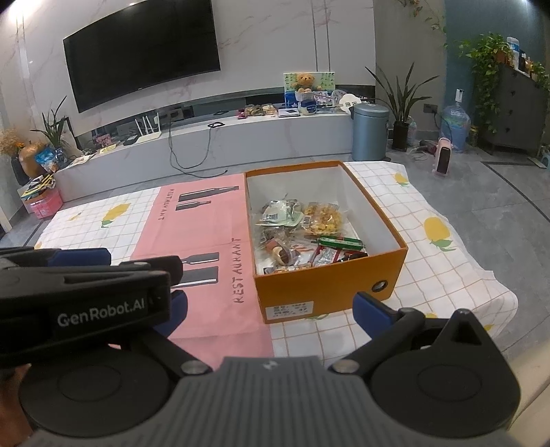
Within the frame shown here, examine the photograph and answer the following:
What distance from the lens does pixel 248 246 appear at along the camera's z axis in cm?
50.2

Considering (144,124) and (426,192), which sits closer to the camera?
(426,192)

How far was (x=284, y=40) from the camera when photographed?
1.43 metres

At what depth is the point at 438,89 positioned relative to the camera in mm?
1664

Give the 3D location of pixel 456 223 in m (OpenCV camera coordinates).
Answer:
(0.949, -0.035, 1.073)

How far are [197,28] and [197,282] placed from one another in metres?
1.66

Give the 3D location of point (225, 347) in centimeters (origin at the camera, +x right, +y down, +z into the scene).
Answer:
(-6.8, 17.3, 34.7)

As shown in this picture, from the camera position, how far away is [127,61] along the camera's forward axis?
129.3 cm

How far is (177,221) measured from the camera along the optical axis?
588 millimetres

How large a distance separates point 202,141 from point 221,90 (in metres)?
0.43

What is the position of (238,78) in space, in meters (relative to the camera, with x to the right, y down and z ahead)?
(-0.239, -1.077, 1.589)

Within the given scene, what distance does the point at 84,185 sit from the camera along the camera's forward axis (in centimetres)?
165.4

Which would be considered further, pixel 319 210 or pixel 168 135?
pixel 168 135

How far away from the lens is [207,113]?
1753 millimetres

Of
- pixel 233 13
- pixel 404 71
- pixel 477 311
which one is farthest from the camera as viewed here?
pixel 404 71

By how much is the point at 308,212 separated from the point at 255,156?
1.31 m

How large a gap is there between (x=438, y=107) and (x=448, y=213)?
1335mm

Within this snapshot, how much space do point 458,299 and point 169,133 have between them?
1.81m

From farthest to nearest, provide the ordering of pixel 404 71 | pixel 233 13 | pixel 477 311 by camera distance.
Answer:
1. pixel 404 71
2. pixel 233 13
3. pixel 477 311

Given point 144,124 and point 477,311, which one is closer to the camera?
point 477,311

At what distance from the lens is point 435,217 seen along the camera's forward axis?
20.22 inches

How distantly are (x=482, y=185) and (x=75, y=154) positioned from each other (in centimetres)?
319.2

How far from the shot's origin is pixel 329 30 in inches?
54.87
